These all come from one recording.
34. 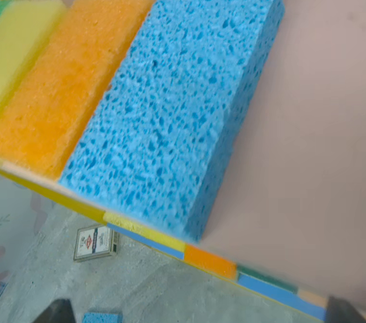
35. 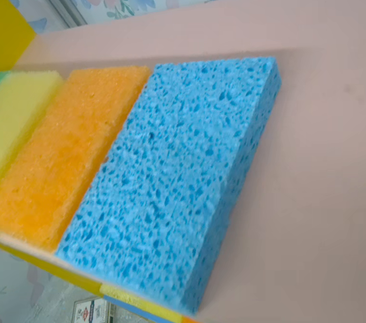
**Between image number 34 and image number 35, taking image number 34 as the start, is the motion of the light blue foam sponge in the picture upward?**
no

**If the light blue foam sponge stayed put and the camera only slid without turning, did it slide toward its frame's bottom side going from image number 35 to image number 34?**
yes

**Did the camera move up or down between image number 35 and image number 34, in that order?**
down

